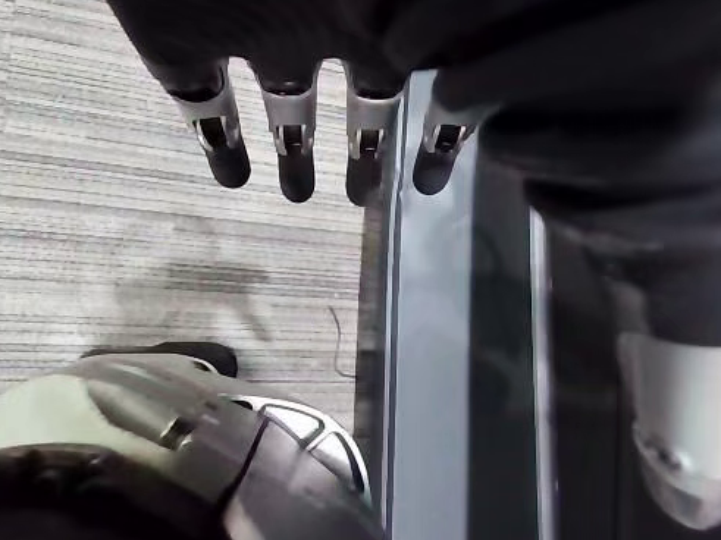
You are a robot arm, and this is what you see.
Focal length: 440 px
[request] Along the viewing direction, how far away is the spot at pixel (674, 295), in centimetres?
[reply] 7.6 centimetres
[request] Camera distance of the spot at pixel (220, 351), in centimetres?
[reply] 54.5 centimetres
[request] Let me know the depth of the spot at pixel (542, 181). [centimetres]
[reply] 7.6 centimetres
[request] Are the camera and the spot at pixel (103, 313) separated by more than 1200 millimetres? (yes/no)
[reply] no
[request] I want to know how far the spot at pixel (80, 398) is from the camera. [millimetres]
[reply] 136 millimetres
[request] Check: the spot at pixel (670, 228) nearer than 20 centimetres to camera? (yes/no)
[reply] yes
